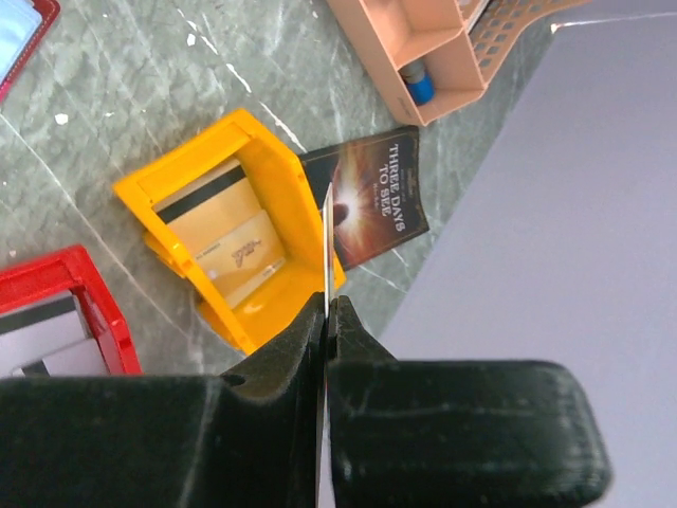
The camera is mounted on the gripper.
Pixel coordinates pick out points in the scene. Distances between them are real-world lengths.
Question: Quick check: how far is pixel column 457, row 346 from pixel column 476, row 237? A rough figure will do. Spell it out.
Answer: Seventeen centimetres.

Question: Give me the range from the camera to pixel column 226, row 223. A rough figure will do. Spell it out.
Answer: Thirty-seven centimetres.

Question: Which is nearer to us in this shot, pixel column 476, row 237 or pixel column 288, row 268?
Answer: Pixel column 288, row 268.

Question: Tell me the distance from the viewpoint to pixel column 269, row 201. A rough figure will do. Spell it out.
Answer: Thirty-nine centimetres.

